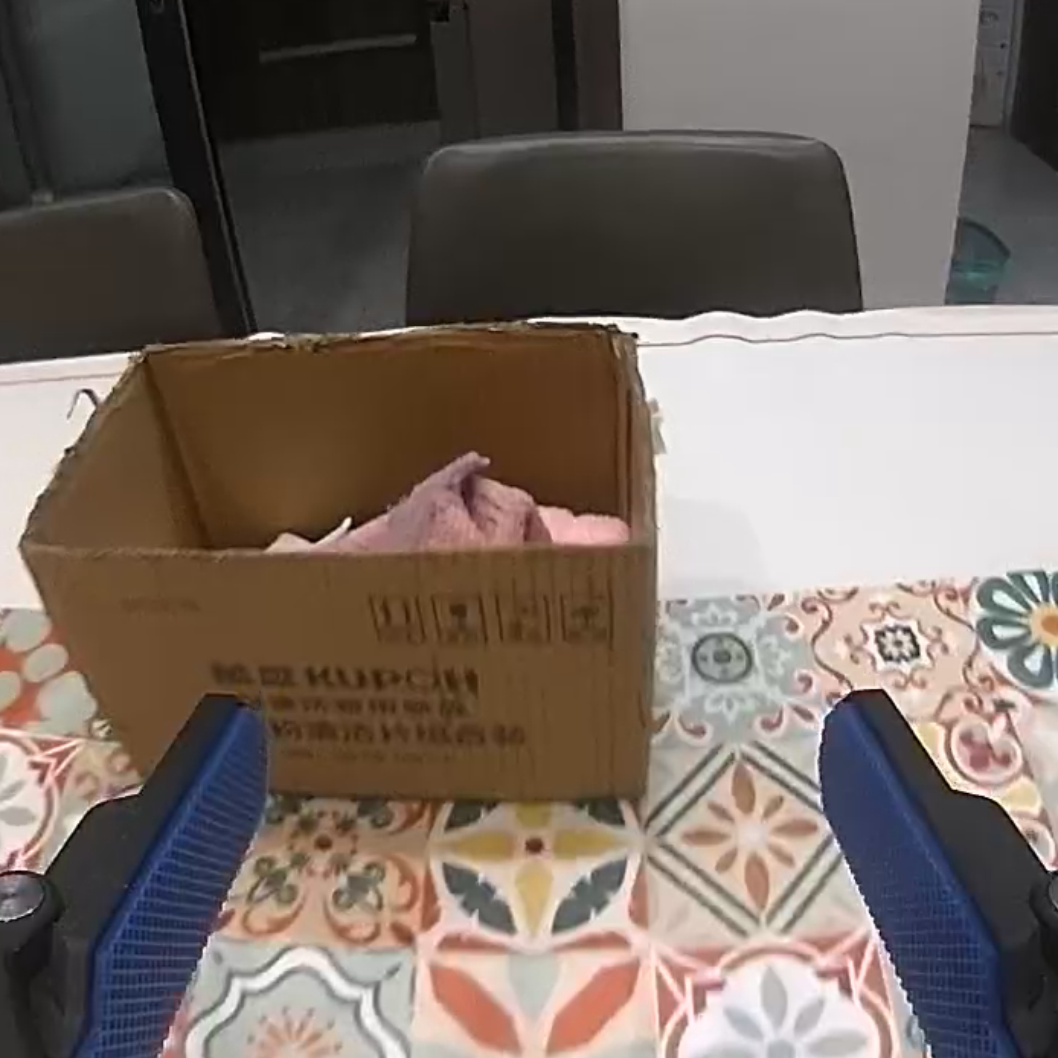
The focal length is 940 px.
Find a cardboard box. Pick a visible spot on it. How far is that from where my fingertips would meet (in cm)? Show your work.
Where the fingertips would meet: at (549, 715), depth: about 12.9 cm
Cardboard box: at (362, 563), depth: about 30.0 cm
Forward = object depth - fingertip depth = 30.0 - 12.9 = 17.1 cm
Right of the fingertips: about -5.9 cm
Down from the fingertips: about -0.2 cm
Distance = sqrt(forward^2 + right^2 + down^2) = sqrt(17.1^2 + (-5.9)^2 + (-0.2)^2) = 18.1 cm
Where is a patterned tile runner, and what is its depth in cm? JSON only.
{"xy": [528, 930], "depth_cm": 34.1}
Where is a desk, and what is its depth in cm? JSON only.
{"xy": [910, 410], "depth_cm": 60.5}
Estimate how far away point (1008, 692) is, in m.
0.413
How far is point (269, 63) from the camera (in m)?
3.208
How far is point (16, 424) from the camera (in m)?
0.666
